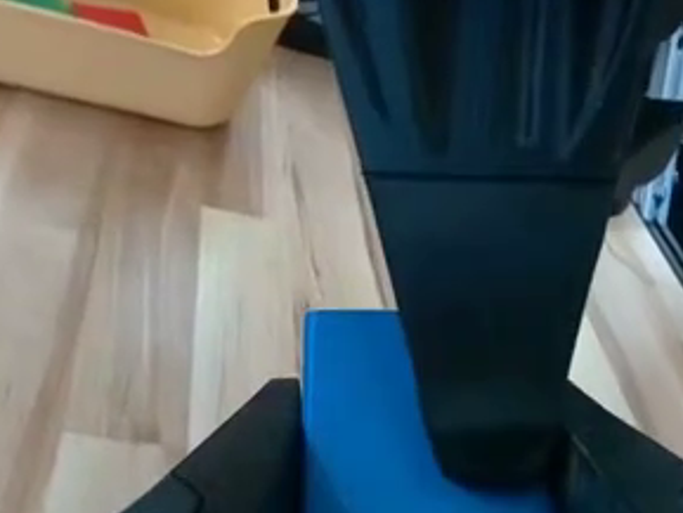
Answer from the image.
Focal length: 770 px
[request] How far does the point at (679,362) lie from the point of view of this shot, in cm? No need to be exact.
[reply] 43 cm.
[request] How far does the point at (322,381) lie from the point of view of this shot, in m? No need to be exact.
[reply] 0.10 m.
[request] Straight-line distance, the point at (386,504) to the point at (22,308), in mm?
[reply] 241 mm.
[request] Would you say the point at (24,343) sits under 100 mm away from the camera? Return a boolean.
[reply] False
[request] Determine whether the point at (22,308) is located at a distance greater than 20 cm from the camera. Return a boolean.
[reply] True
